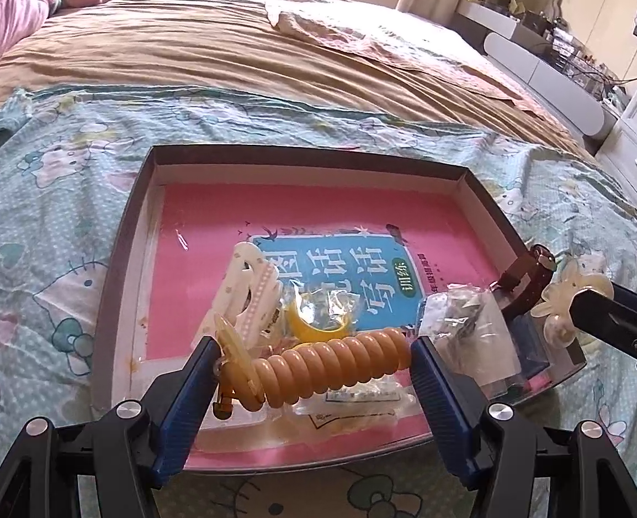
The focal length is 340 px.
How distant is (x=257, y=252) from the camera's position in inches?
7.78

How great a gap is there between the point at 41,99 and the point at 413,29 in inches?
48.50

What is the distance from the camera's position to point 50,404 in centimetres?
13.0

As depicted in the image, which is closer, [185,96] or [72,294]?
[72,294]

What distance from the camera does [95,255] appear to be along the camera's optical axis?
19.8 centimetres

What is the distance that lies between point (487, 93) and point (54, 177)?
831 millimetres

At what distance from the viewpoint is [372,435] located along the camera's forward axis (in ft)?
0.50

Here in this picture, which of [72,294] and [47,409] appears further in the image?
[72,294]

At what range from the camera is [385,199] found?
307 mm

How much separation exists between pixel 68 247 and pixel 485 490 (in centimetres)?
26.6

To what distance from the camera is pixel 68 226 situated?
0.688ft

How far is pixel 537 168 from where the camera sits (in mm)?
452

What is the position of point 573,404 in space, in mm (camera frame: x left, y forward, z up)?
(-212, 204, -120)

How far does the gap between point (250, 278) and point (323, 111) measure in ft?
0.98

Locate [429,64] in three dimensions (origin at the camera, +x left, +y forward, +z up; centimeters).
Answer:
(-26.9, 69.2, 46.7)

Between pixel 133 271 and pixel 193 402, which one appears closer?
pixel 193 402

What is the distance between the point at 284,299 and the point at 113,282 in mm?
99

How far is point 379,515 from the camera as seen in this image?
0.14 meters

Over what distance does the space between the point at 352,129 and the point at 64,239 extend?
1.048 feet

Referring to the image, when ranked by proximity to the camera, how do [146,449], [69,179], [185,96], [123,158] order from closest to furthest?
[146,449], [69,179], [123,158], [185,96]

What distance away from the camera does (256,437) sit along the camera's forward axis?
0.14 m

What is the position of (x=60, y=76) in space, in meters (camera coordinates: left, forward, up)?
(0.418, 0.375, 0.300)

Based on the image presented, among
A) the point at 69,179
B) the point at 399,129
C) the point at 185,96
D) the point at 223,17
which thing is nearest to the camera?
the point at 69,179
